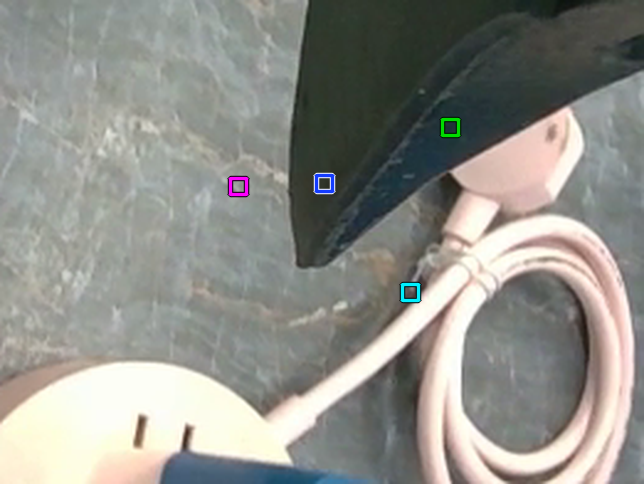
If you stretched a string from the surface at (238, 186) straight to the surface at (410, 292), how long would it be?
2.6 inches
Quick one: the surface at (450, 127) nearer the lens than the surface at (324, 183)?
Yes
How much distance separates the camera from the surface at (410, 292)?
13.1 inches
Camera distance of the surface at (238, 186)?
11.9 inches
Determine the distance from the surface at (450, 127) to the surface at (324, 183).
1.0 inches
